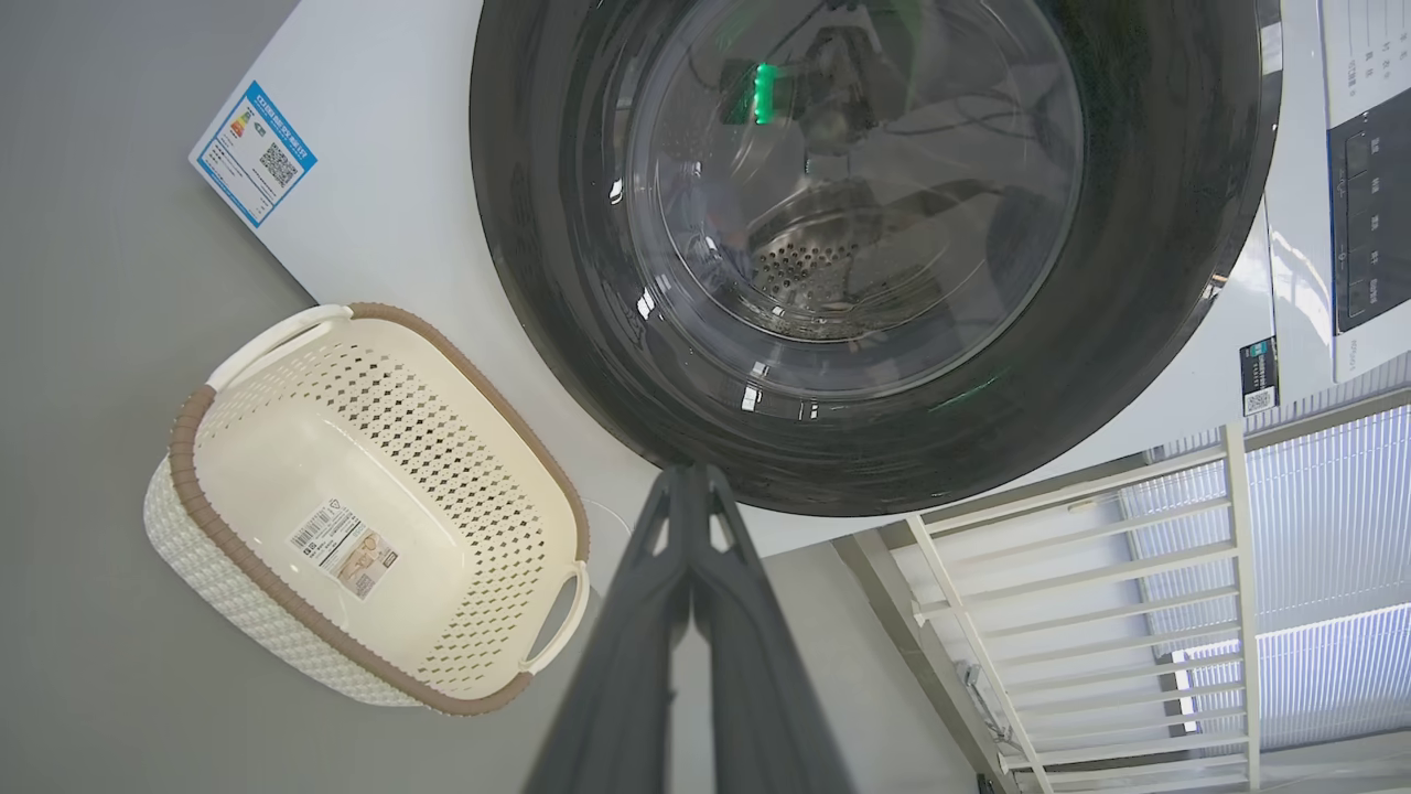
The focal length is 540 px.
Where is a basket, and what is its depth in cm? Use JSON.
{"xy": [365, 508], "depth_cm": 46.5}
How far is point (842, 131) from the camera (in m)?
0.345
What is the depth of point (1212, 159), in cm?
26.1
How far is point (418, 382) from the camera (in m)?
0.459
